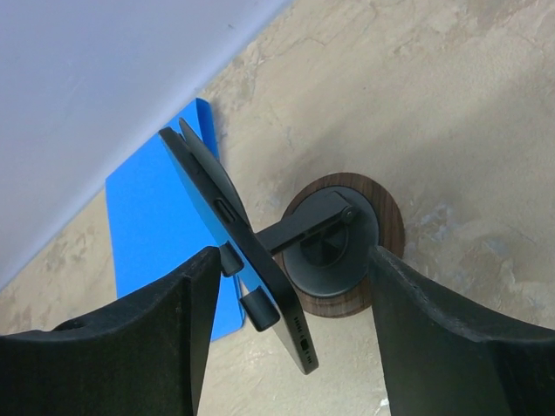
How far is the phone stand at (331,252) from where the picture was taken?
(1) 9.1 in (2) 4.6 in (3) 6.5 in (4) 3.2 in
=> (1)
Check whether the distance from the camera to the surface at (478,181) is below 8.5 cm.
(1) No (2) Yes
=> (1)
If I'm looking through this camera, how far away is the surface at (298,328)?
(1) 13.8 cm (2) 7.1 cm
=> (1)
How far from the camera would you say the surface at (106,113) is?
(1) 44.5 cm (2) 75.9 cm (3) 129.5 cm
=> (1)
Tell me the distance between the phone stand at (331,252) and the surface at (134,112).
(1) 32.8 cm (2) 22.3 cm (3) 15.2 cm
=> (1)
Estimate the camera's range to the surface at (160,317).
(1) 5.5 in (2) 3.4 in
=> (2)
